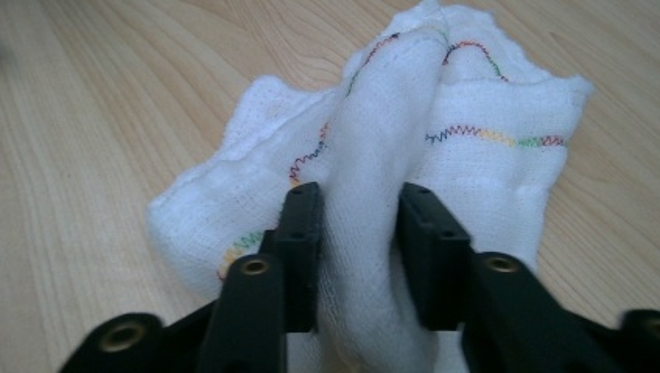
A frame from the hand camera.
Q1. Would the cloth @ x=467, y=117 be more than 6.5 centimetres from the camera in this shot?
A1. Yes

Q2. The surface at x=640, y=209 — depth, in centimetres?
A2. 15 centimetres

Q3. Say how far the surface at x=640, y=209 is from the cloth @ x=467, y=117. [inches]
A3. 4 inches

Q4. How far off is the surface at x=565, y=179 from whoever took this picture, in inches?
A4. 6 inches

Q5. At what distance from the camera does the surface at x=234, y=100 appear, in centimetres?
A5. 16 centimetres

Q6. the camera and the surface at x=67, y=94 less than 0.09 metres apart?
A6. No

